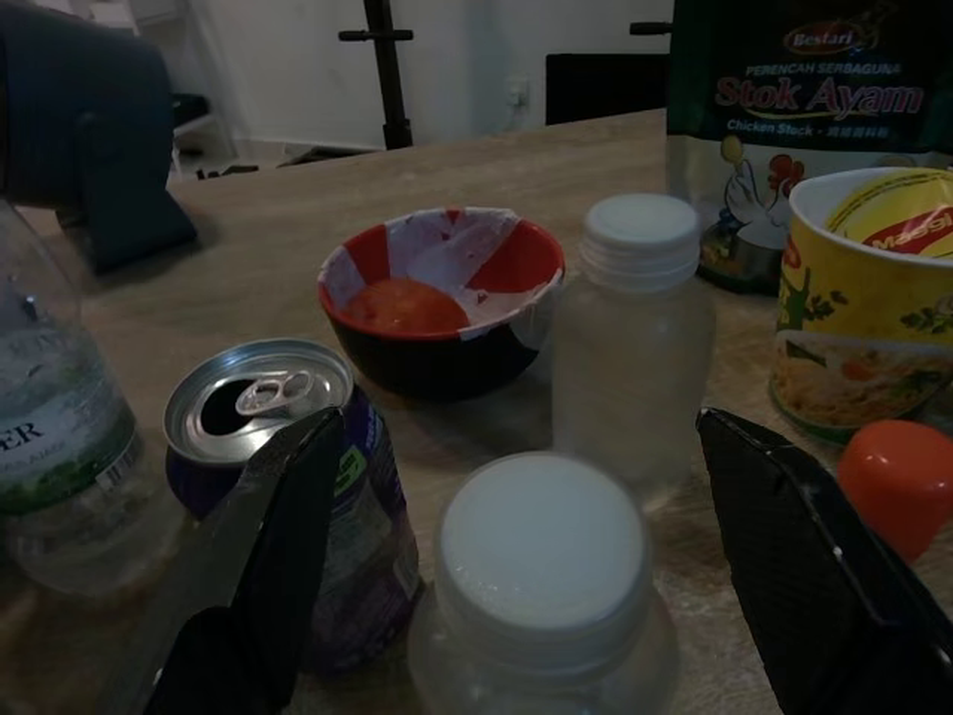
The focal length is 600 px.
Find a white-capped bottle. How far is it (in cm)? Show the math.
Location: (633, 331)
Edge pixels: (554, 336), (710, 360)
Size in the image = √((710 − 554)² + (360 − 336)²) = 158 px
True size ≈ 5.8 cm
Depth = focal length × true size / size in the image = 600 × 5.8 / 158 = 22.0 cm
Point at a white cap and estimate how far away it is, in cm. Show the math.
Location: (644, 237)
Edge pixels: (582, 242), (699, 242)
Size in the image = 699 − 582 = 117 px
True size ≈ 3.8 cm
Depth = focal length × true size / size in the image = 600 × 3.8 / 117 = 19.5 cm
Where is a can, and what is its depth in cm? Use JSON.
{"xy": [249, 391], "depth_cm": 17.1}
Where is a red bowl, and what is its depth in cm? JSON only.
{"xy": [484, 256], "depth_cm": 35.0}
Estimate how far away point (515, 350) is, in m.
0.276
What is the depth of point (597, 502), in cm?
11.0
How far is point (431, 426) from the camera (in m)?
0.305
